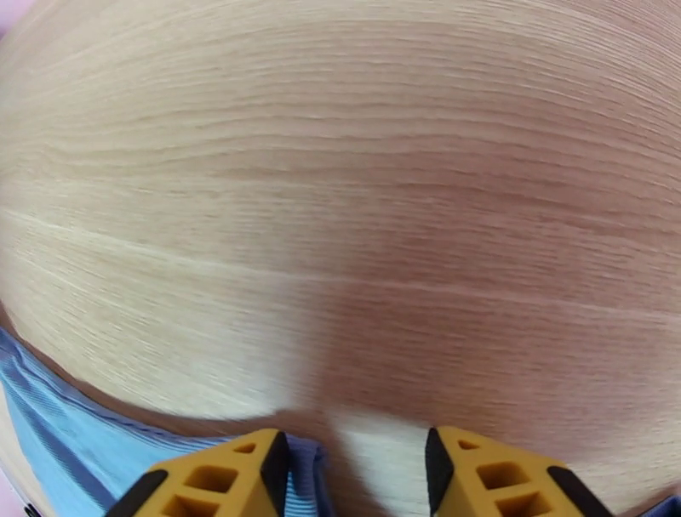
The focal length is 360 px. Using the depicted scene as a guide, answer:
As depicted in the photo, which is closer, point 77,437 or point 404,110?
point 404,110

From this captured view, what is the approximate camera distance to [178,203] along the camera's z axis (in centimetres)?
10.2

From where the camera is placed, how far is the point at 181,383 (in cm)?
11.1

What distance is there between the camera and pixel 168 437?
0.12 meters

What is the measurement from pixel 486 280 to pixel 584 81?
0.06 m

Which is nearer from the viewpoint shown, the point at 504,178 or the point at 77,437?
the point at 504,178

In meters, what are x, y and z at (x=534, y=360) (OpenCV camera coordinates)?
(0.048, 0.025, 0.083)

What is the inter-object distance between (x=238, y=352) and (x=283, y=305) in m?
0.02

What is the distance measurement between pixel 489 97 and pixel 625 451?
119 mm

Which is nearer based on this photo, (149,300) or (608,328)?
(608,328)

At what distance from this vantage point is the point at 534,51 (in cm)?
7.2

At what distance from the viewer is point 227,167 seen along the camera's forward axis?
0.10m

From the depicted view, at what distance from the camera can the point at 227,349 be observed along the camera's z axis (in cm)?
10.4

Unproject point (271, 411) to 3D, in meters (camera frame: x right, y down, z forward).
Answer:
(-0.025, 0.045, 0.103)

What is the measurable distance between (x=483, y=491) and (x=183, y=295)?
100 mm

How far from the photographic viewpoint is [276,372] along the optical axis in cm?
10.1

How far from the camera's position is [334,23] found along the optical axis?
83mm
